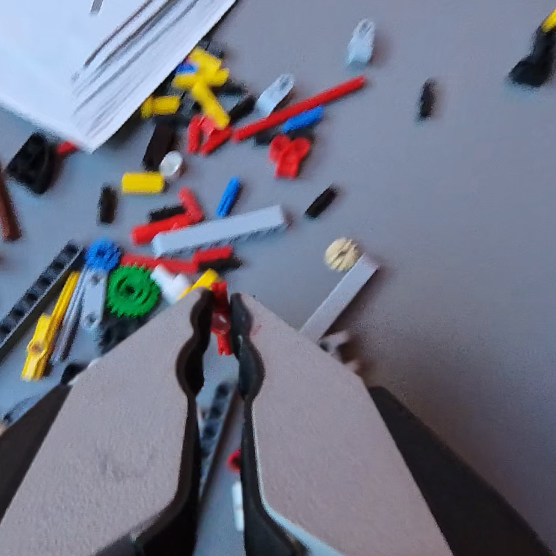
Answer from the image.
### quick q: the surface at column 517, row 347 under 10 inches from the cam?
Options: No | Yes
Yes

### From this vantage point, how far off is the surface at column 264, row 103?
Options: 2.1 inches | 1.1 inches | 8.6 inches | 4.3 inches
8.6 inches

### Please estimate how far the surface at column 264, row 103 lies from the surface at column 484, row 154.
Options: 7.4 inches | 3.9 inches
3.9 inches

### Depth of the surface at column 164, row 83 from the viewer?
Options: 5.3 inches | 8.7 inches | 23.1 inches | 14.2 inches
8.7 inches

